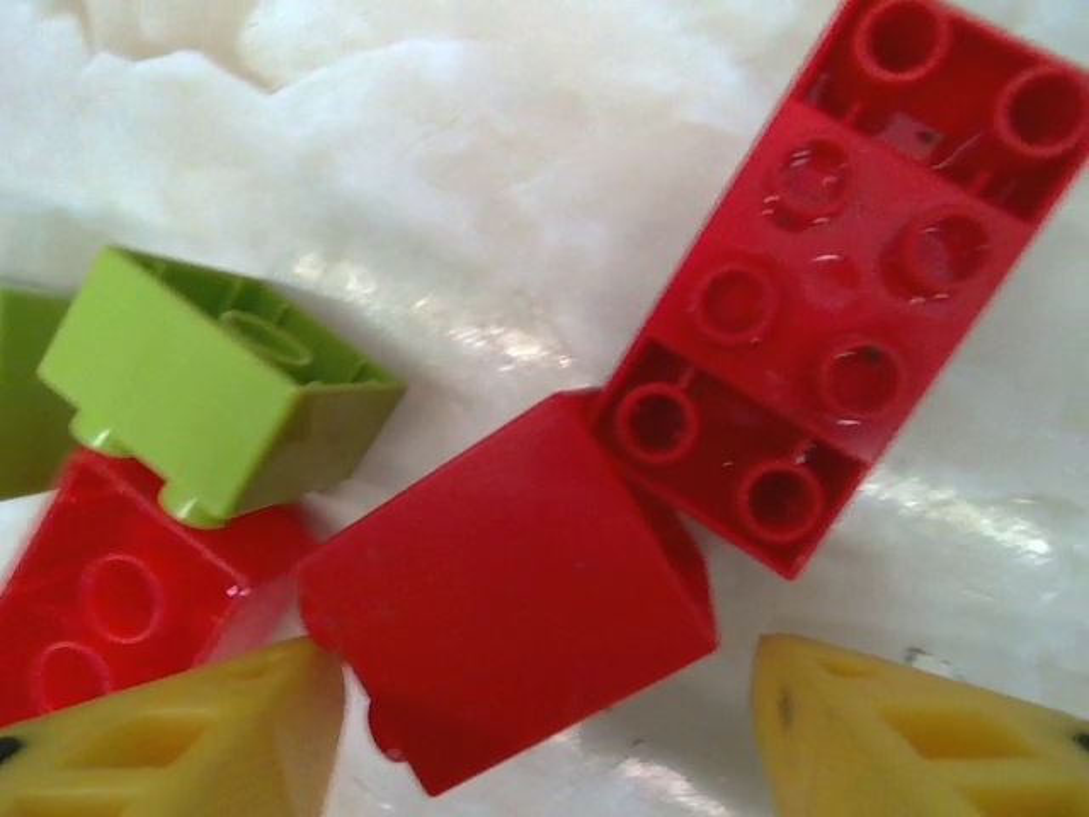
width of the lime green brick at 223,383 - 0.042 meters.
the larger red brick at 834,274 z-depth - 0.071 meters.
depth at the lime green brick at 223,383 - 0.077 meters.
